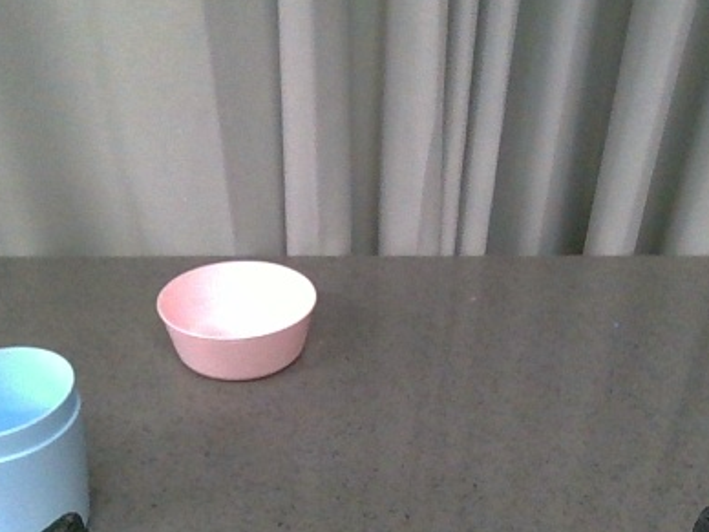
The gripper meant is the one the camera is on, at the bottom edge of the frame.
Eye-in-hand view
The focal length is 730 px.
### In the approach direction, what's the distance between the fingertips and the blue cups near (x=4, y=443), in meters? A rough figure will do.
Approx. 0.20 m.

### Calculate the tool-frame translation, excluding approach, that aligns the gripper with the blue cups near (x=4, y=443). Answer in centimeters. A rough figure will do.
In the gripper frame, pointing the fingers straight at the blue cups near (x=4, y=443) calls for a shift of 16 cm to the left and 14 cm down.

